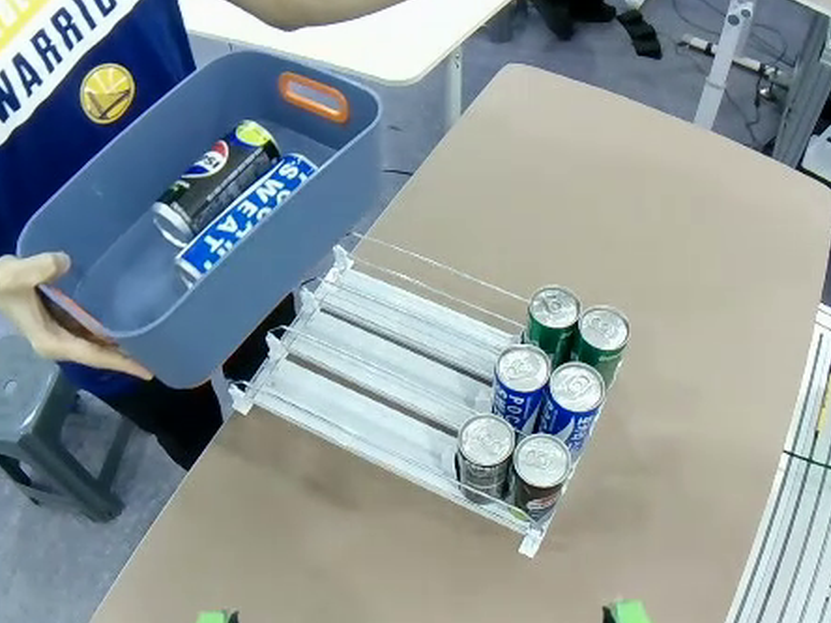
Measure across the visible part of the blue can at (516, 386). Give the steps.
Real size: about 4.6 cm
Endpoints: (494, 381), (543, 394)
Apparent size = sqrt((543 - 494)^2 + (394 - 381)^2) = 51 px
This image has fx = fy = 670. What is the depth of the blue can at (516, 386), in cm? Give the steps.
Depth = focal length * real size / apparent size = 670 * 4.6 / 51 = 60.4 cm
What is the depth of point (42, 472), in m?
1.395
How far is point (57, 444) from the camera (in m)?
1.391
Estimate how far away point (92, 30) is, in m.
0.517
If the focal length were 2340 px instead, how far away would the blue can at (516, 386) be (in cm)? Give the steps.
Depth = focal length * real size / apparent size = 2340 * 4.6 / 51 = 211.1 cm
